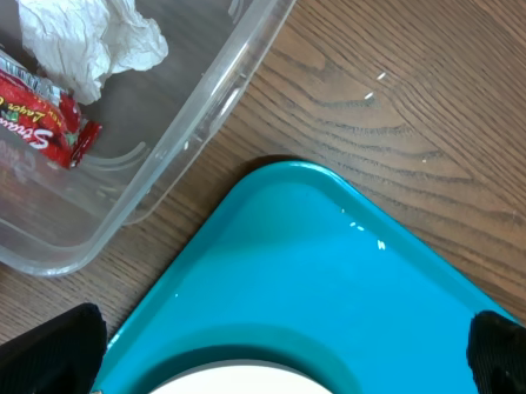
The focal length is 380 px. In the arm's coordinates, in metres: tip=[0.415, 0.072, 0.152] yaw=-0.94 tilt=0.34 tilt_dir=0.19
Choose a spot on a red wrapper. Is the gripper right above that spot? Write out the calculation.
Red wrapper: pixel (19, 97)
Spot straight below the gripper: (250, 207)
Error right in the image ≈ -0.117 m
Error up in the image ≈ 0.065 m
Image right, in the arm's axes = (cos(yaw), sin(yaw)) = (cos(-0.94), sin(-0.94)) = (0.590, -0.808)
Image up, in the arm's axes = (-sin(yaw), cos(yaw)) = (0.808, 0.590)
Move = error right × image right + error up × image up = -0.117 × (0.590, -0.808) + 0.065 × (0.808, 0.590) = (-0.017, 0.133) m
New position = tip + move = (0.415, 0.072) + (-0.017, 0.133) = (0.398, 0.205) m
Length of the move = √((-0.017)² + 0.133²) = 0.134 m
Lined up (within 0.02 m)? 0.134 ≥ 0.02, so no
